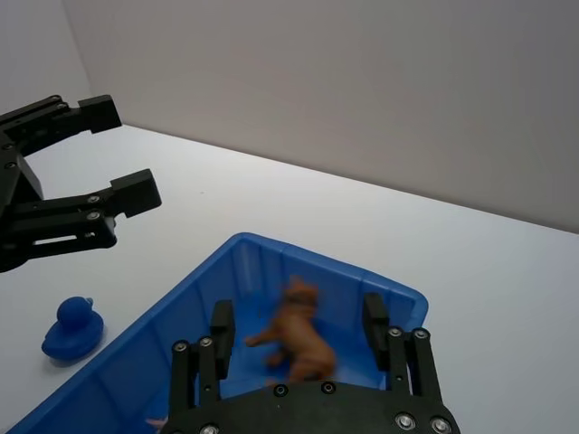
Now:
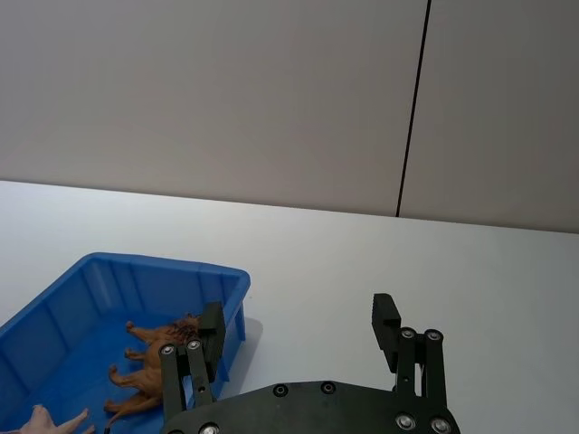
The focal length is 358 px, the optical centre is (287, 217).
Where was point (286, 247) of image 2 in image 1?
[448, 256]
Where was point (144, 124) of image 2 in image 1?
[299, 87]
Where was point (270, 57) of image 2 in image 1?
[476, 13]
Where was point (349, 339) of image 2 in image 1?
[544, 410]
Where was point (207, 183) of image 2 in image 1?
[356, 161]
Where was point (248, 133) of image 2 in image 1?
[420, 109]
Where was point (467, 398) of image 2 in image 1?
out of view
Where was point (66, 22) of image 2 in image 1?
out of view
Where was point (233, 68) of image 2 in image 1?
[421, 27]
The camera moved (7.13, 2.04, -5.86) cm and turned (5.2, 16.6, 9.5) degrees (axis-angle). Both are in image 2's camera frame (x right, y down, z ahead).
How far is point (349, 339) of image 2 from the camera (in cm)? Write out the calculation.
Same point in image 1: (544, 410)
Lens distortion: small
Corrected for the turn = (544, 410) rotated by (-5.2, -16.6, -9.5) degrees = (444, 387)
Disparity in x = 444 − 349 = 95 px
Pixels from centre = 444 − 287 = 157 px
Depth = (focal length × move right − pixels from centre × move ahead) / disparity = (358 × 7.13 − 157 × (-5.86)) / 95 = (2552.54 − (-920.02)) / 95 = 3472.56 / 95 = 36.6 cm
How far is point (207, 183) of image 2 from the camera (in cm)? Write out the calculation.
Same point in image 1: (356, 161)
Lens distortion: small
Corrected for the turn = (356, 161) rotated by (-5.2, -16.6, -9.5) degrees = (244, 193)
Disparity in x = 244 − 207 = 37 px
Pixels from centre = 244 − 287 = -43 px
Depth = (focal length × move right − pixels from centre × move ahead) / disparity = (358 × 7.13 − (-43) × (-5.86)) / 37 = (2552.54 − 251.98) / 37 = 2300.56 / 37 = 62.2 cm
